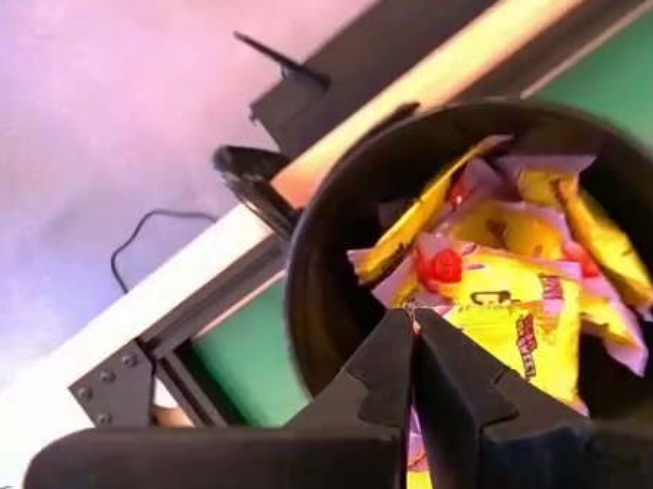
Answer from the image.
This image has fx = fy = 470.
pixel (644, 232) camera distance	6 in
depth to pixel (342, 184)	7 in
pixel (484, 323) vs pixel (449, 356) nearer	Pixel (449, 356)
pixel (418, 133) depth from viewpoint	7 in
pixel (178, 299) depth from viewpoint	12 in
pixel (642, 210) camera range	6 in
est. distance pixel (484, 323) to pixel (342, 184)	3 in
